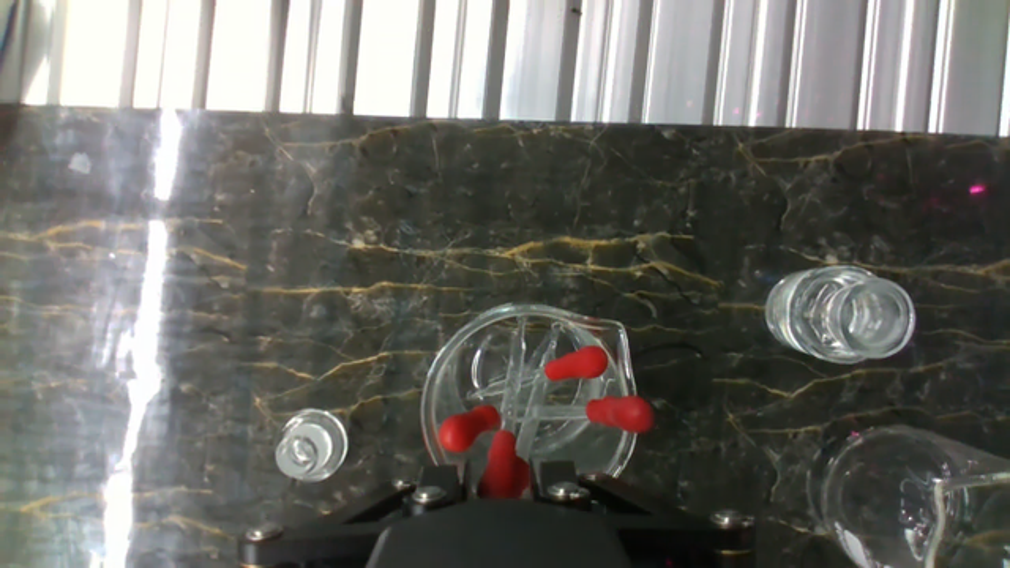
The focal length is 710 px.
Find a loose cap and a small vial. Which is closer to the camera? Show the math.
Loose cap: pixel (310, 445), depth ≈ 37.7 cm
Small vial: pixel (841, 313), depth ≈ 31.3 cm
Comparison: 31.3 < 37.7
Answer: small vial
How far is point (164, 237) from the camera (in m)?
0.38
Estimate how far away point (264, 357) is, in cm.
38.4
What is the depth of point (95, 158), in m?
0.38
